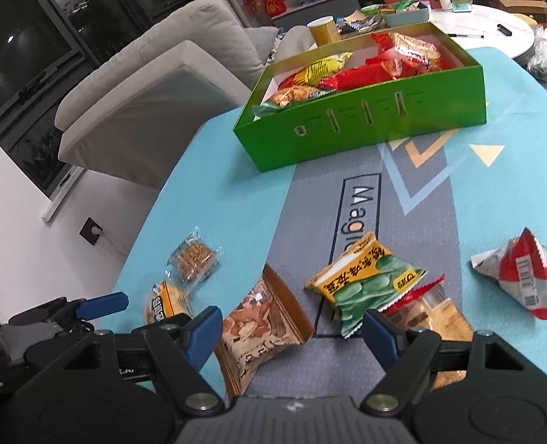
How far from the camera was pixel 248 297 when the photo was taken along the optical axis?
23.3cm

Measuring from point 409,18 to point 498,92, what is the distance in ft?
2.257

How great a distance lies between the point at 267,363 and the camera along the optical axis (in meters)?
0.208

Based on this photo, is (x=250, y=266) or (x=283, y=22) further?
(x=283, y=22)

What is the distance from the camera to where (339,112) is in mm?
292

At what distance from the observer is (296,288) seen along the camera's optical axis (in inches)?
9.53

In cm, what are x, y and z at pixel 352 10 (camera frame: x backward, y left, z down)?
(-181.8, -54.8, -157.7)

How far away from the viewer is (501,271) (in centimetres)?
14.7

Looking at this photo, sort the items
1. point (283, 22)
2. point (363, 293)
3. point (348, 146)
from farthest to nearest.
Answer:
point (283, 22) → point (348, 146) → point (363, 293)

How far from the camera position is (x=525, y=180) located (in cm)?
19.7

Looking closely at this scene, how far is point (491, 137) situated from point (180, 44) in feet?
1.733

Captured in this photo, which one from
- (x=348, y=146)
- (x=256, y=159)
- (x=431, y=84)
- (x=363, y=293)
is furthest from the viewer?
(x=256, y=159)

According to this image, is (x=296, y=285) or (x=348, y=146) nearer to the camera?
(x=296, y=285)

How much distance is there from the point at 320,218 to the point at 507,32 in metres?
0.822

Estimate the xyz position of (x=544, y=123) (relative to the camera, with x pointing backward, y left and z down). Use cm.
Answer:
(-21.7, -28.4, -11.2)

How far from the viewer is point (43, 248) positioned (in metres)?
0.870

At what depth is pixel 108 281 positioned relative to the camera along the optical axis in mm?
1115

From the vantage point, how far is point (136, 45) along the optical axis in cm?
55.8

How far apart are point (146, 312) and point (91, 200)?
105.7 cm

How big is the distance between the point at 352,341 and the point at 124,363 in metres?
0.155

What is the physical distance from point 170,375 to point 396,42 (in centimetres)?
40.5

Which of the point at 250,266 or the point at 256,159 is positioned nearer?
the point at 250,266

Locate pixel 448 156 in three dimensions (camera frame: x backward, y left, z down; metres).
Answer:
(-0.254, -0.165, -0.065)
